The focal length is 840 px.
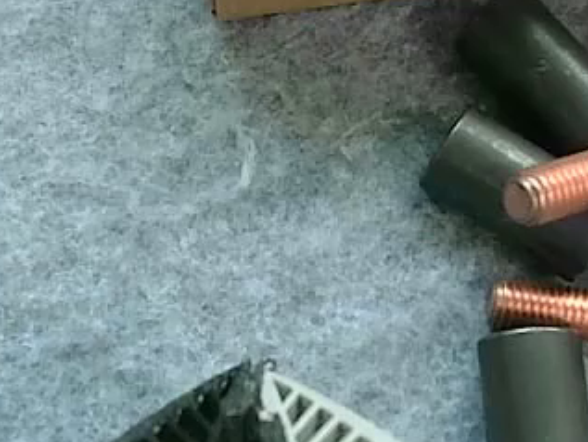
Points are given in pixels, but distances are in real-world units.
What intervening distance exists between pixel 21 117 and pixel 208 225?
44 millimetres

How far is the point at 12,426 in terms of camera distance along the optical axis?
0.496ft

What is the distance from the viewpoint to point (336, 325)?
0.156 metres

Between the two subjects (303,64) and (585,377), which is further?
(303,64)

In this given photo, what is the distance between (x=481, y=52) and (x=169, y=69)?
2.45 inches

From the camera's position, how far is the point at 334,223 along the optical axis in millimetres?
162

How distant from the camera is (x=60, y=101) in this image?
0.170m

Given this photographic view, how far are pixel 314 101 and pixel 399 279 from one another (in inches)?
1.58

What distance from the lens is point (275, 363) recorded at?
153 mm

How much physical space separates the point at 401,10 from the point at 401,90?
0.059 feet

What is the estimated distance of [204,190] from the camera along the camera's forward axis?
0.538 ft

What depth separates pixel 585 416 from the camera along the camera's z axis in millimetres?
140

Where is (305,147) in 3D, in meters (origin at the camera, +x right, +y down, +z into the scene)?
(0.002, -0.014, 0.166)

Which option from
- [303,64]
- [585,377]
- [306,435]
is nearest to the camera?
[306,435]

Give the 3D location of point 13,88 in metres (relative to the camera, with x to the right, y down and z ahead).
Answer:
(-0.056, -0.027, 0.171)

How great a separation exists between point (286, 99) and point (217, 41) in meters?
0.019

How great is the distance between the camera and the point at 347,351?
0.154 metres

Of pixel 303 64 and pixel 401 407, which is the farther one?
pixel 303 64

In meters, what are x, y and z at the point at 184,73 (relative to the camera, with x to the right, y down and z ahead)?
(-0.022, -0.030, 0.171)

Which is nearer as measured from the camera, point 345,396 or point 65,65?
point 345,396

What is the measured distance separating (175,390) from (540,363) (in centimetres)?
6.5

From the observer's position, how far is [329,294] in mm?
158

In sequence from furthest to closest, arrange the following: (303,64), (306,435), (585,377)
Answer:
(303,64) → (585,377) → (306,435)
